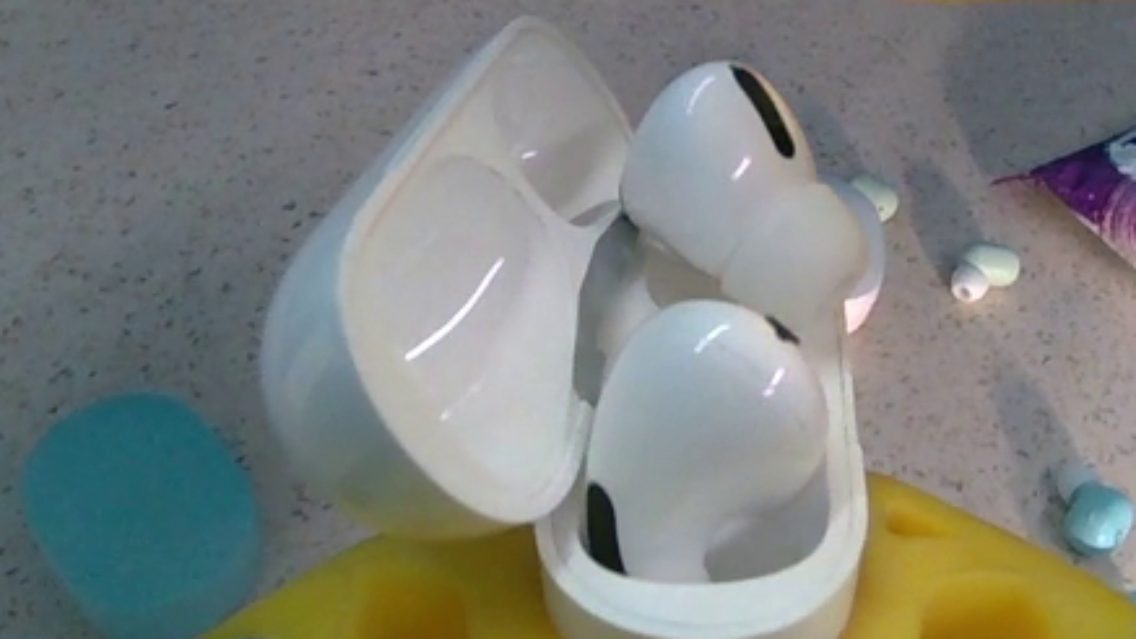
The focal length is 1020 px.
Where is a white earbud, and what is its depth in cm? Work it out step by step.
Position in the image: (710, 419)
Endpoints: (593, 422), (817, 467)
Apparent size = sqrt((817 - 593)**2 + (467 - 422)**2) = 228 px
Physical size ~ 1.4 cm
Distance = focal length * physical size / apparent size = 1020 * 1.4 / 228 = 6.3 cm
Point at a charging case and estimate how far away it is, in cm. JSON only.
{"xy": [451, 315], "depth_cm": 6.1}
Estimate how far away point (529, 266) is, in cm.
7.3
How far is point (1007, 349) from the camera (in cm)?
33.2
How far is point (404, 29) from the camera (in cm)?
41.5
